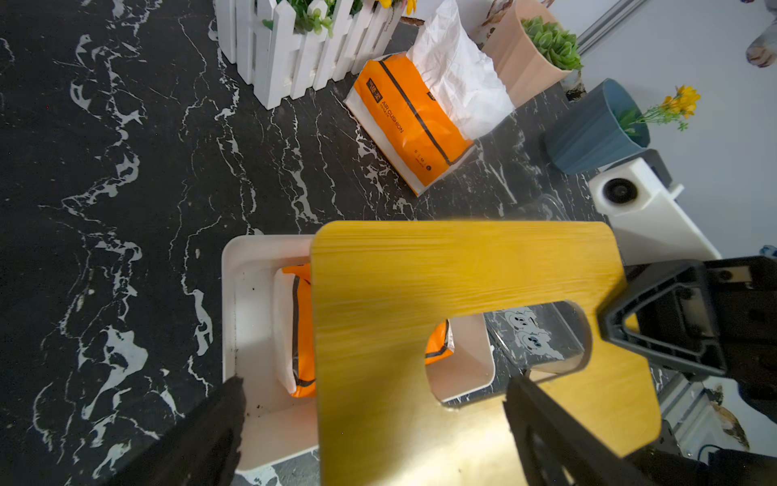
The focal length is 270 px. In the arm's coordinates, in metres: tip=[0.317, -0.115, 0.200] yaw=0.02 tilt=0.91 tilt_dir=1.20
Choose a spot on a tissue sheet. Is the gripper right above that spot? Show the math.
Tissue sheet: at (457, 71)
Spot straight below the gripper: (364, 385)
Gap right in the picture ≈ 0.134 m
Gap up in the picture ≈ 0.282 m
Picture right, in the arm's axes = (cos(yaw), sin(yaw)) = (cos(0.02), sin(0.02)) = (1.000, 0.020)
Picture up, in the arm's axes = (-sin(yaw), cos(yaw)) = (-0.020, 1.000)
Move = gap right × picture right + gap up × picture up = 0.134 × (1.000, 0.020) + 0.282 × (-0.020, 1.000) = (0.128, 0.285) m
Target = tip + move = (0.317, -0.115) + (0.128, 0.285) = (0.445, 0.170) m
Length of the move = √(0.128² + 0.285²) = 0.312 m
Lined up (within 0.02 m)? 0.312 ≥ 0.02, so no
